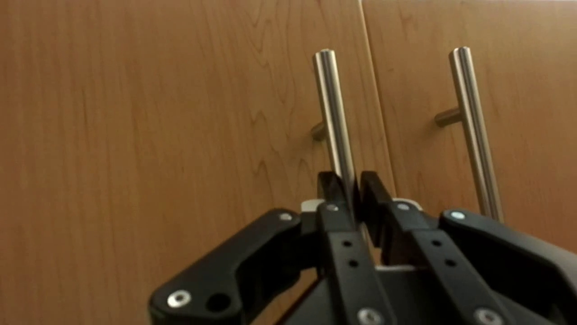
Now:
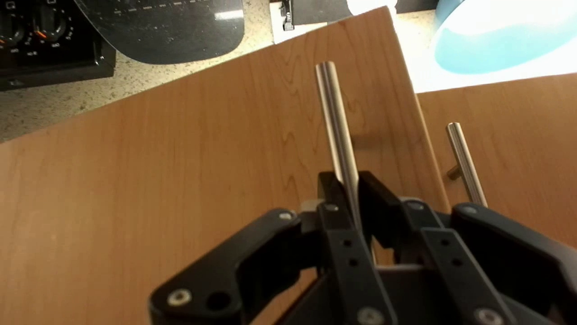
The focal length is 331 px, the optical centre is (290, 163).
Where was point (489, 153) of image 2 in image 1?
[482, 94]
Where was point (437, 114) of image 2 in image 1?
[429, 33]
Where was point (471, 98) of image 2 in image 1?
[469, 16]
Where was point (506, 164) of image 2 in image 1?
[498, 110]
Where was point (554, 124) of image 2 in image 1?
[549, 62]
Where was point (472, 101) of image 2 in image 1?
[470, 20]
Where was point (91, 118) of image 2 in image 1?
out of view
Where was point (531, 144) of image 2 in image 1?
[525, 86]
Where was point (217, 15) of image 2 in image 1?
out of view
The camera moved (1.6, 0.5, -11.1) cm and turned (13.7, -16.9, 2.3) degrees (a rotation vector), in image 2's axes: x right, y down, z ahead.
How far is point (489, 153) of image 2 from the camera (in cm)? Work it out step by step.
In image 1: (482, 94)
Lens distortion: small
Without the rotation = (482, 94) rotated by (-13.7, 16.9, -2.3) degrees = (634, 156)
Parallax in x = 634 - 489 = 145 px
Pixels from centre = 634 - 290 = 344 px
Depth = (focal length * move right - pixels from centre * move ahead) / parallax = (331 * 1.6 - 344 * (-11.1)) / 145 = (529.6 - (-3818.4)) / 145 = 4348 / 145 = 30.0 cm
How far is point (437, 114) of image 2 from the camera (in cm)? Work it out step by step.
In image 1: (429, 33)
Lens distortion: small
Without the rotation = (429, 33) rotated by (-13.7, 16.9, -2.3) degrees = (544, 95)
Parallax in x = 544 - 437 = 107 px
Pixels from centre = 544 - 290 = 254 px
Depth = (focal length * move right - pixels from centre * move ahead) / parallax = (331 * 1.6 - 254 * (-11.1)) / 107 = (529.6 - (-2819.4)) / 107 = 3349 / 107 = 31.3 cm
